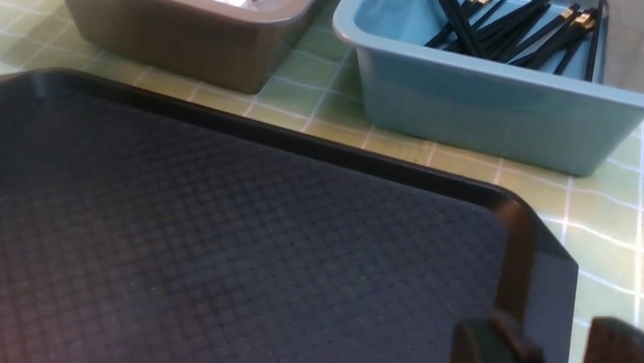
Depth comparison of the surface at x=252, y=361 and the surface at x=148, y=125: the farther is the surface at x=148, y=125.
The depth gap between the surface at x=47, y=264 and the farther surface at x=27, y=114 is 9.2cm.
Relative to the camera, the surface at x=66, y=218 sits at a depth of 41.8cm.
The Euclidean distance from the surface at x=173, y=327 to the surface at x=27, y=114 measures 21.3cm.
Seen from the camera, the surface at x=71, y=101 lies at a depth of 49.9cm.
